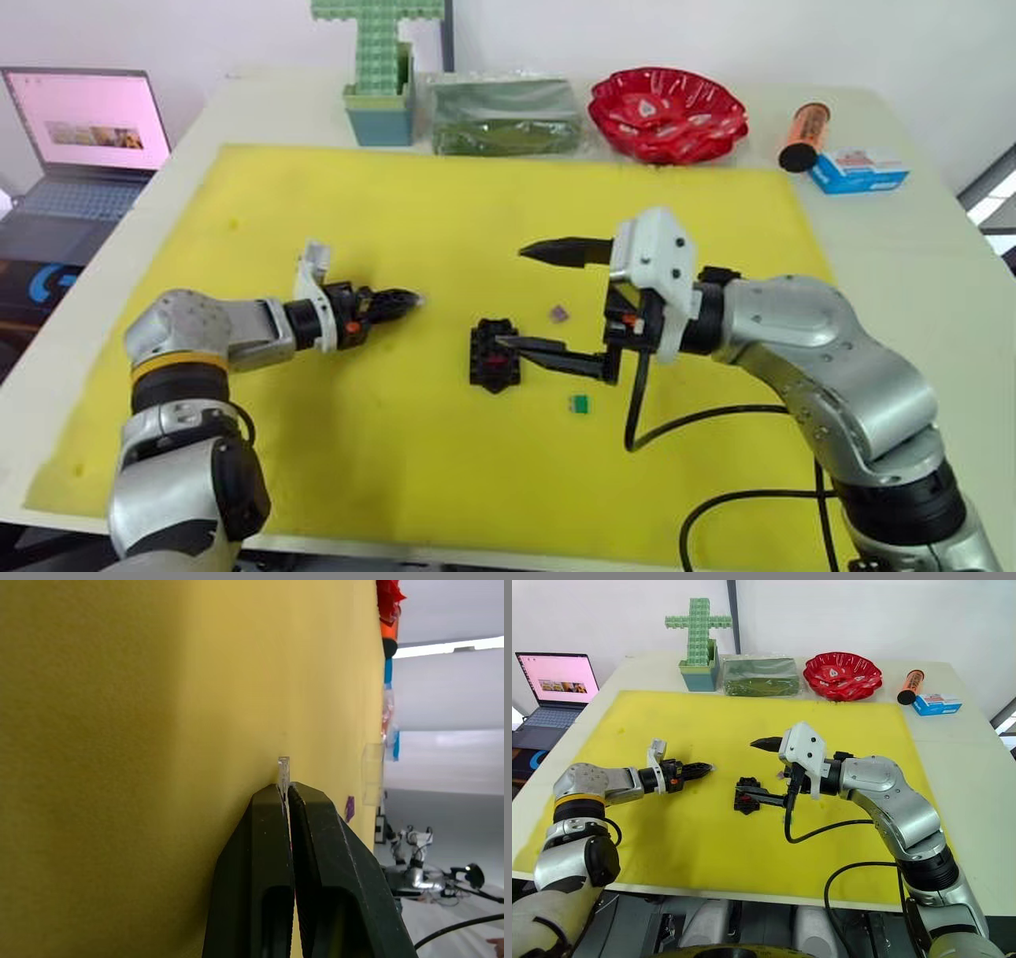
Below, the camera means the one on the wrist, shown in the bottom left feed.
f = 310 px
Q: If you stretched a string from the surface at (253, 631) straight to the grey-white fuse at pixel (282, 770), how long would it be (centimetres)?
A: 4.2 cm.
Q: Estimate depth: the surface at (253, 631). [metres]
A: 0.090 m.
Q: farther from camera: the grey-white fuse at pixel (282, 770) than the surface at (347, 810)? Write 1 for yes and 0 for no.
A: 0
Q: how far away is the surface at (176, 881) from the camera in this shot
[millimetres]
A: 66 mm.
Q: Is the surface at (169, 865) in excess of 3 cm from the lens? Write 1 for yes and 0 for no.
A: 1
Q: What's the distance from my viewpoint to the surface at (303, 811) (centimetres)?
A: 7.6 cm.
